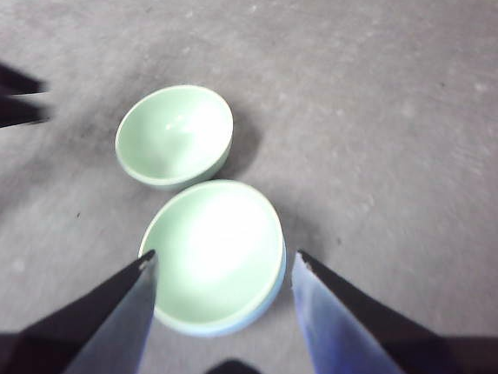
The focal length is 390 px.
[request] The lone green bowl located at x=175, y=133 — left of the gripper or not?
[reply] yes
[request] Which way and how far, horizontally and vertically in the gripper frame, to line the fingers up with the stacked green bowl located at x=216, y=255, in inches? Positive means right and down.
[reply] -0.4, 5.3
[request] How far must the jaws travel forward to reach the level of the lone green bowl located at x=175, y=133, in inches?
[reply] 14.6
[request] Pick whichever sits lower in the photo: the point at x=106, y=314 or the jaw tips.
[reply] the point at x=106, y=314
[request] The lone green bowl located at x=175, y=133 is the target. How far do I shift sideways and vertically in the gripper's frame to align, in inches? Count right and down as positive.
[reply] -2.5, 1.9
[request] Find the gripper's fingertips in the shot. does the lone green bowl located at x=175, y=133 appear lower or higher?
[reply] higher
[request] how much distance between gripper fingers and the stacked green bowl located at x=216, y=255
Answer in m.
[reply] 0.261
